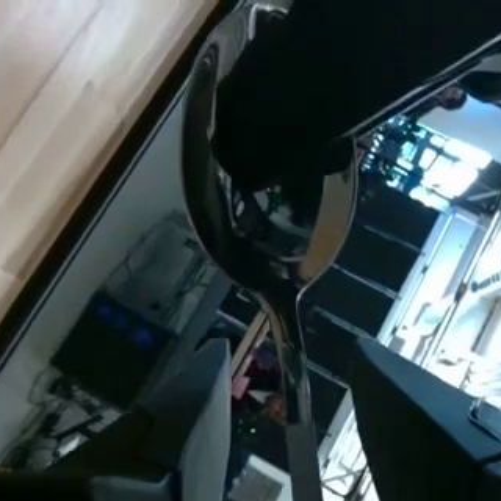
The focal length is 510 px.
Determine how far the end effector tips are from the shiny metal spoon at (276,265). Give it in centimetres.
About 2.2 centimetres straight-line.
